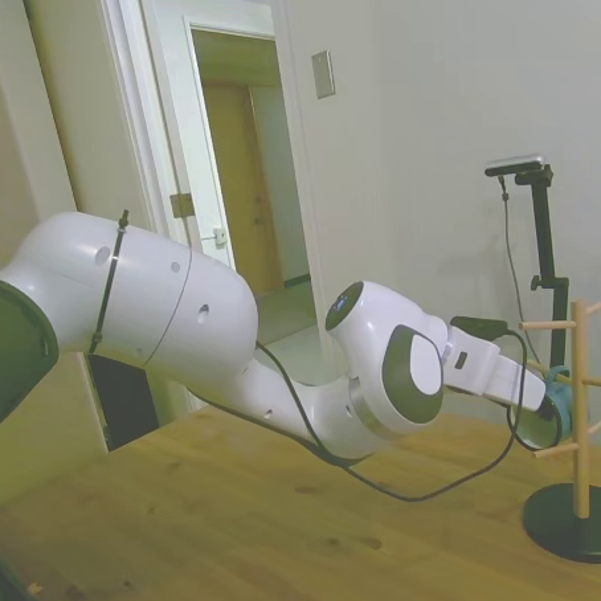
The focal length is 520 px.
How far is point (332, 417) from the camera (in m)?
0.577
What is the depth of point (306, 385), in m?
0.633
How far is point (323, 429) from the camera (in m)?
0.616
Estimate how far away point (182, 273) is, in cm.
45.2
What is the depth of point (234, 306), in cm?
48.5
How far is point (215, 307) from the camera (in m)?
0.460
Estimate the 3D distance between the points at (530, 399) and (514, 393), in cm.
2.4
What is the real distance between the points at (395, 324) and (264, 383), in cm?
16.8
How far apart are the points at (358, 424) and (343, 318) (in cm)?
11.4
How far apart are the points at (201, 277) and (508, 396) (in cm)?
36.1
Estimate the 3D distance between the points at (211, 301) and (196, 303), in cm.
1.4
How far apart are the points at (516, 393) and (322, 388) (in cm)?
22.4
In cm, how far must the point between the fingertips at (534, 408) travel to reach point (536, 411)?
7.2
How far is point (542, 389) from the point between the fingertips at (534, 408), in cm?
15.0
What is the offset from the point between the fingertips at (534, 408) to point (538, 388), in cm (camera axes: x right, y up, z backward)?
-4.6, 4.8, 13.9
